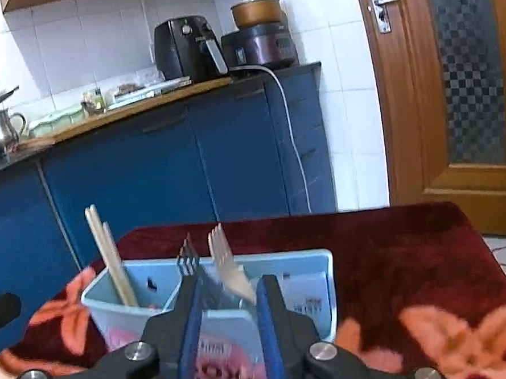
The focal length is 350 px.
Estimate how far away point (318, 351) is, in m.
0.08
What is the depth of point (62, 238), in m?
0.77
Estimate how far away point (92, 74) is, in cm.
126.4
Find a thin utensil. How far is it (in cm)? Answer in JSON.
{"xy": [232, 275], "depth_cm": 24.9}
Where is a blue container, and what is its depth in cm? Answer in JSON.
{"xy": [229, 355], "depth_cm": 22.0}
